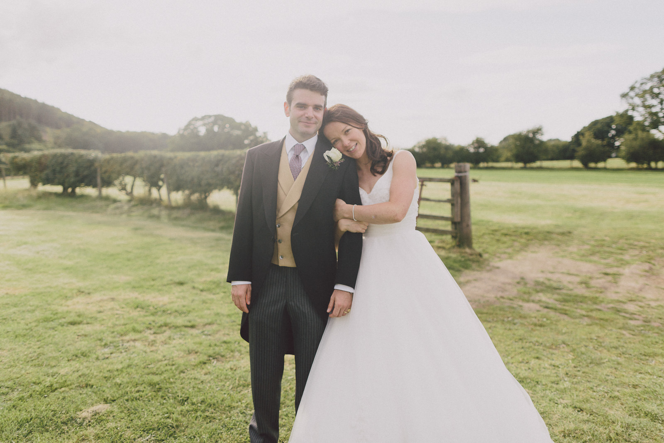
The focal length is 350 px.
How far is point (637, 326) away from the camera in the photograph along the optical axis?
473 cm

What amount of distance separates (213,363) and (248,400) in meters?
0.78

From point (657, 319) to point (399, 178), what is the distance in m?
5.28

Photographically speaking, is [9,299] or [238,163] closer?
[9,299]

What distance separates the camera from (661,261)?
7824mm

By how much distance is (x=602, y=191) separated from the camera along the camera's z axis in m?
22.1

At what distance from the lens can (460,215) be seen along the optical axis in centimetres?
836

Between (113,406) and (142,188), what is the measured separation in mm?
15388

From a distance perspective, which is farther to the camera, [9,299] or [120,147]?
[120,147]

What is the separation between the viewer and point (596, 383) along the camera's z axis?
3365 mm

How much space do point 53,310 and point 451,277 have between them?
527 centimetres

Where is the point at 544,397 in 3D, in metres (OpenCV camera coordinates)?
(1.92, 1.59, 3.15)

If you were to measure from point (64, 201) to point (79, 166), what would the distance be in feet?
6.64

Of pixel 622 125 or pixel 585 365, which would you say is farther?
pixel 622 125

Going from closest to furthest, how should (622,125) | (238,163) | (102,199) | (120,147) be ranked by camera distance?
1. (622,125)
2. (238,163)
3. (102,199)
4. (120,147)

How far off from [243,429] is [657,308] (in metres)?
6.35

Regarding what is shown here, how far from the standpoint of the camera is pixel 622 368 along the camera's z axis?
3639 millimetres

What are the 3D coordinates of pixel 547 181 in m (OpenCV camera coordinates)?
(20.45, -3.83, 33.03)

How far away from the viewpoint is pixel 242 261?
7.76 ft

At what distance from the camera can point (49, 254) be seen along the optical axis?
7.59 m

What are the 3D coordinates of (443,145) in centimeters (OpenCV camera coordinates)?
(2379, -1615, 7394)

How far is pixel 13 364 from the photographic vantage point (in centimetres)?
348

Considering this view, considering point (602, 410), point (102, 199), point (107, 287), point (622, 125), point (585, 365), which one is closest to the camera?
point (602, 410)
